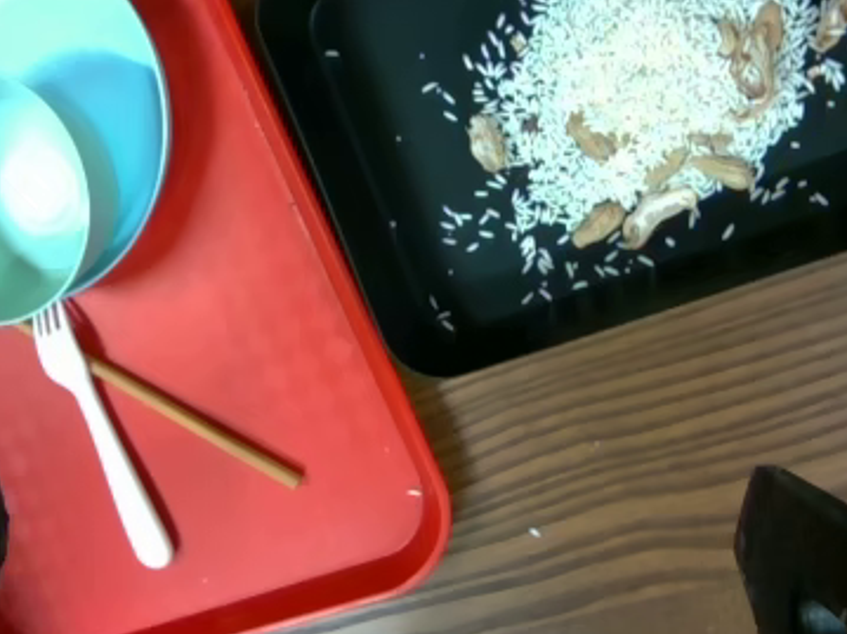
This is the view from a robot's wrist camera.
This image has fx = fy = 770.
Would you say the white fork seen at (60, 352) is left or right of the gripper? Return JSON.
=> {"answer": "left"}
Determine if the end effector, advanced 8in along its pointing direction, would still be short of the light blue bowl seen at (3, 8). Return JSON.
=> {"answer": true}
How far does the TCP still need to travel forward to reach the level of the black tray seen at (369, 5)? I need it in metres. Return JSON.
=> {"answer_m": 0.28}
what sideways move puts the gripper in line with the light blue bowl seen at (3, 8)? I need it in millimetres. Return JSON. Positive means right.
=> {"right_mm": -187}
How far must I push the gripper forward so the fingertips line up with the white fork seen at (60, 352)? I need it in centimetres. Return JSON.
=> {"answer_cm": 26}
